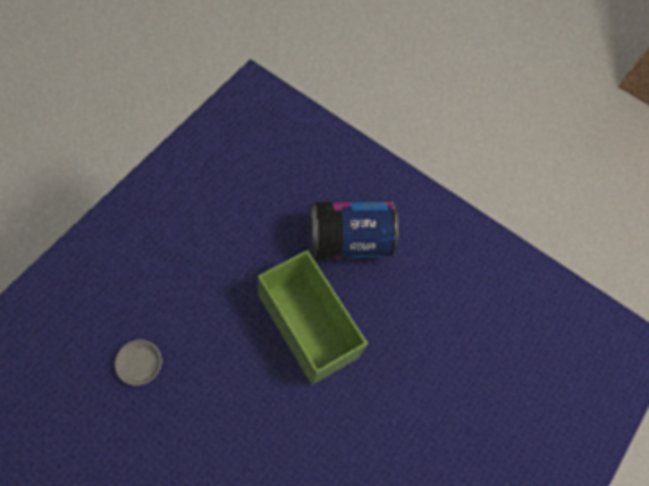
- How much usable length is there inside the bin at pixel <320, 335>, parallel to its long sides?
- 13.2 centimetres
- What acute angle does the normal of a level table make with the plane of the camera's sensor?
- 64 deg
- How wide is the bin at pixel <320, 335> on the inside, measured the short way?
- 6.5 centimetres
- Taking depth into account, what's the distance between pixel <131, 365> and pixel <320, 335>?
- 23.8 centimetres
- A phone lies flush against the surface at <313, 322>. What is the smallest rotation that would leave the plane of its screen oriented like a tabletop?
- 0 deg
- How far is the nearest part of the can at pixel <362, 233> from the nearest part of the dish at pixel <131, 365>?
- 22.6 centimetres
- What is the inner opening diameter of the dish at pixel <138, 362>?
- 5.2 centimetres
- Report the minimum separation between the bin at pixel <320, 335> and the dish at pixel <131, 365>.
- 14.4 centimetres
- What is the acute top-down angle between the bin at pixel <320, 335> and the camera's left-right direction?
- 58 deg
